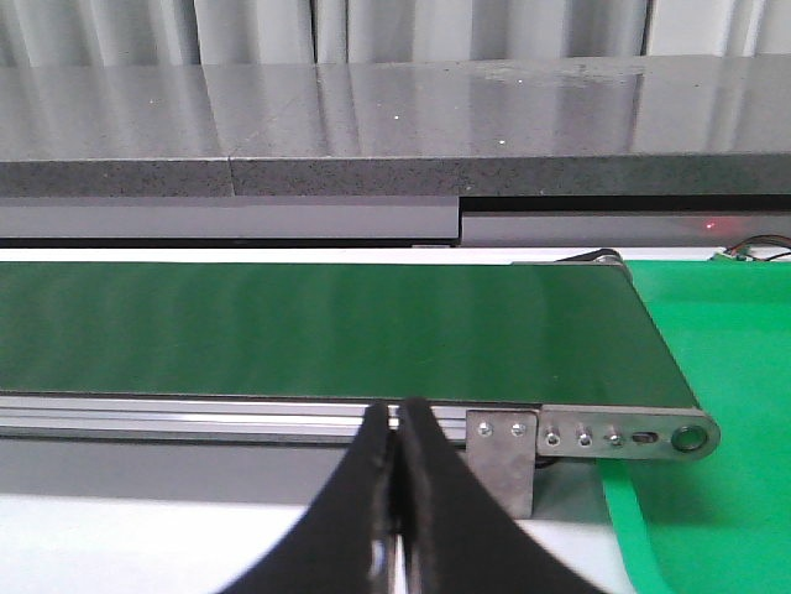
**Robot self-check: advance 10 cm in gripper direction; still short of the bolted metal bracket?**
yes

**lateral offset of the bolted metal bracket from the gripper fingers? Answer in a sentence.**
In the left-right direction, the bolted metal bracket is displaced from the claw by 4.8 cm right.

